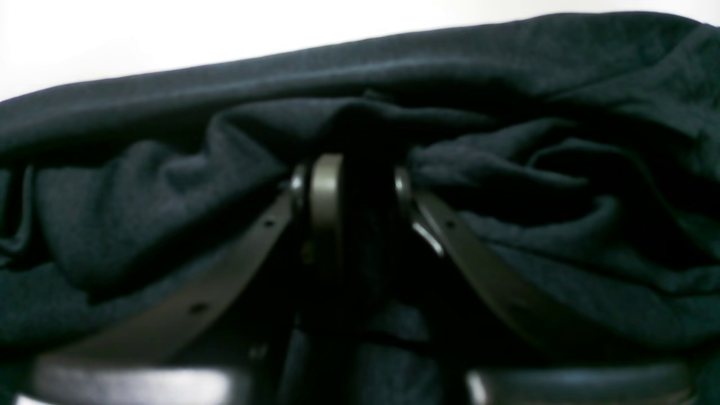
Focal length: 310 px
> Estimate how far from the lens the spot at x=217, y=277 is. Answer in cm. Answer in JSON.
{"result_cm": 6.5}
